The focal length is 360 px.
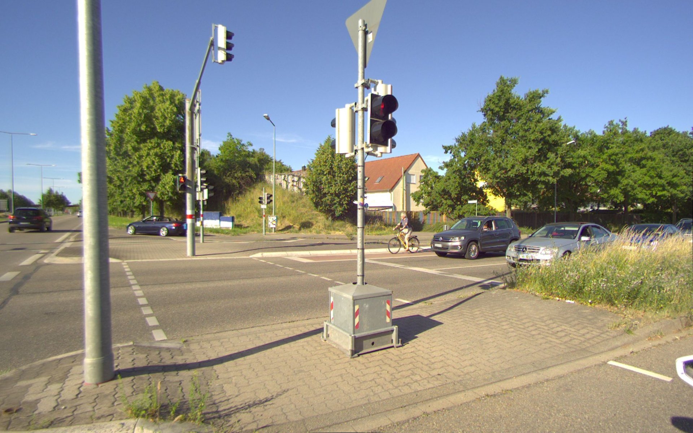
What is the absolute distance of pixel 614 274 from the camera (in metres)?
5.81

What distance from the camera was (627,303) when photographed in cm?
574

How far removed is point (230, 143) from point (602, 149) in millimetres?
39637

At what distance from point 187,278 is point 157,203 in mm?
28506

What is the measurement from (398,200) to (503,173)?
22585 mm

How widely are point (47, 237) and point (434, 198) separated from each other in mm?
30419

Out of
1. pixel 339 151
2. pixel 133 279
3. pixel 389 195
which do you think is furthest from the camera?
pixel 389 195

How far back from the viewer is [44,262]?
10.1 metres

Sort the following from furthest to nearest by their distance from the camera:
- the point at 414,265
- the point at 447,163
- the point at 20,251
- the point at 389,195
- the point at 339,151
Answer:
the point at 389,195 → the point at 447,163 → the point at 20,251 → the point at 414,265 → the point at 339,151

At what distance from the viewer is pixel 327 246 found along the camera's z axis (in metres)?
16.1

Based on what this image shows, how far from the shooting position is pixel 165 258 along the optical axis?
469 inches

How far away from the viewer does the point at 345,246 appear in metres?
16.2

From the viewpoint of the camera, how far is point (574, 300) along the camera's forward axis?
606cm

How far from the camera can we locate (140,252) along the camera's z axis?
42.7 feet

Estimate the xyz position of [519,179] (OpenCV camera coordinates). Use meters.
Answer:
(15.66, -3.47, 32.66)

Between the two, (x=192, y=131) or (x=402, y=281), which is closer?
(x=402, y=281)

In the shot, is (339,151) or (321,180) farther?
(321,180)

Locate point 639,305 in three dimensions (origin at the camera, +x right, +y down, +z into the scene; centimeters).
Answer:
(445, 128, 545)

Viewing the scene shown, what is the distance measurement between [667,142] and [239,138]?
5872 cm

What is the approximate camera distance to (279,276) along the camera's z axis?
8.81 metres

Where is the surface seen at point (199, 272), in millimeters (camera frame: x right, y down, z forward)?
(-3928, 1332, 9296)

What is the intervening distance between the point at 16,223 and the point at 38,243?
1033 centimetres

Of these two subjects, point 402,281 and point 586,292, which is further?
point 402,281
